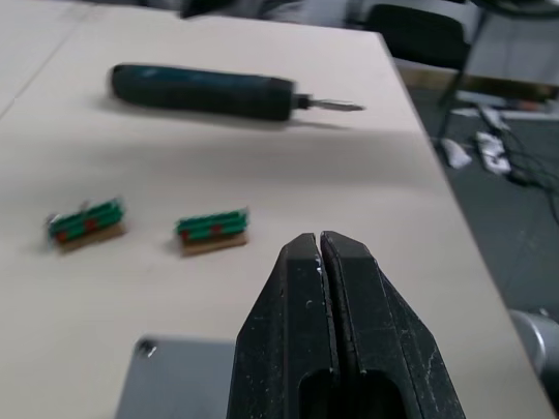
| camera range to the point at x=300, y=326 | 6.3 cm |
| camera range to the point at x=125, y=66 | 36.3 cm |
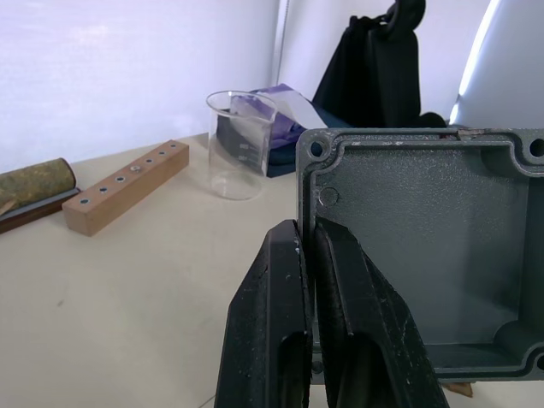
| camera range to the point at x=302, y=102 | 51.6 cm |
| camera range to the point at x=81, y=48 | 55.9 cm |
